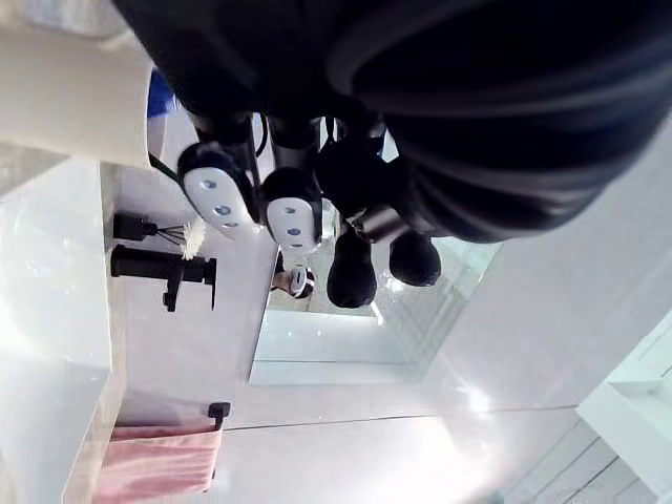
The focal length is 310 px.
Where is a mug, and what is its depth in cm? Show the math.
Location: (65, 93)
Edge pixels: (63, 154), (84, 37)
Apparent size = sqrt((84 - 63)^2 + (154 - 37)^2) = 119 px
True size: about 7.8 cm
Depth = focal length * true size / apparent size = 310 * 7.8 / 119 = 20.3 cm
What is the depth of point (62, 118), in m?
0.20
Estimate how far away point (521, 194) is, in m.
0.06
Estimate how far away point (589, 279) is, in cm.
109.8
